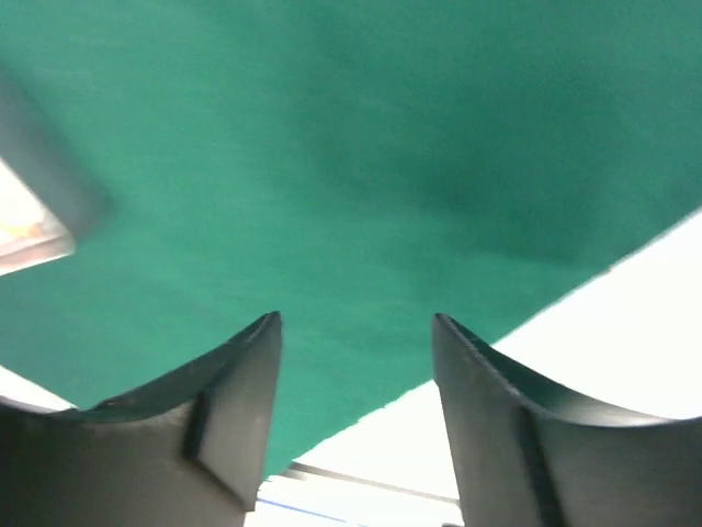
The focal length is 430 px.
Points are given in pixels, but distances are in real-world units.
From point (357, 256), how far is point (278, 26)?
0.095 meters

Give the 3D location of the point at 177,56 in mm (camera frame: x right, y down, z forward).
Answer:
(-67, -78, 156)

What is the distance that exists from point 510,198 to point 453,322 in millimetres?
55

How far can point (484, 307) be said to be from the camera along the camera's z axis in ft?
0.635

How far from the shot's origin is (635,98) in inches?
4.95

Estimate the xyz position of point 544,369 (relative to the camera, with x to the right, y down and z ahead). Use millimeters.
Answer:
(91, 49, 211)

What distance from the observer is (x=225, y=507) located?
0.091 metres

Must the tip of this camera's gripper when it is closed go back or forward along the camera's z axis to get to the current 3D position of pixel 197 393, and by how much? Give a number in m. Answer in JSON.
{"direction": "back", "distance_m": 0.071}

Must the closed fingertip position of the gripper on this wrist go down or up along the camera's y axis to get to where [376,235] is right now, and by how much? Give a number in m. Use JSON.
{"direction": "up", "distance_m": 0.033}

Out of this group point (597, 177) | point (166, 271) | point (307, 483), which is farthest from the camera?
point (307, 483)

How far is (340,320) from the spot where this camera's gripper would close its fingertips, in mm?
78

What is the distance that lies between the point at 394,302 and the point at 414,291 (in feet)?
0.042

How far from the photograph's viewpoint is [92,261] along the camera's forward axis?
0.255 metres

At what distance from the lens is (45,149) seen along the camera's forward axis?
0.206 meters

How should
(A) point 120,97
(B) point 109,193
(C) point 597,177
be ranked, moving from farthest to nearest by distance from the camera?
1. (B) point 109,193
2. (A) point 120,97
3. (C) point 597,177

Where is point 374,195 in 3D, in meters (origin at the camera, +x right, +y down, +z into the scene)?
(0.006, -0.029, 0.171)

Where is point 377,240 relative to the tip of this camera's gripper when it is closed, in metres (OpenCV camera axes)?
(0.009, -0.030, 0.036)

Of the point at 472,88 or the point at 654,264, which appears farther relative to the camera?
the point at 654,264

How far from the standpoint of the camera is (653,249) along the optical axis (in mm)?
155

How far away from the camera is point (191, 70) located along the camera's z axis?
0.520 feet

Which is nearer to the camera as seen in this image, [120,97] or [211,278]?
[120,97]

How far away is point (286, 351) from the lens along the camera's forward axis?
0.848 feet

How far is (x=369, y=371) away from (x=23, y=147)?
0.692 ft

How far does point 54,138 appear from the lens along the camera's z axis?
0.199 metres

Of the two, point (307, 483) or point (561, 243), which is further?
point (307, 483)

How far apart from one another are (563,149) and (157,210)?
0.181 m

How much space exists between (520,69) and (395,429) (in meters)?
0.230
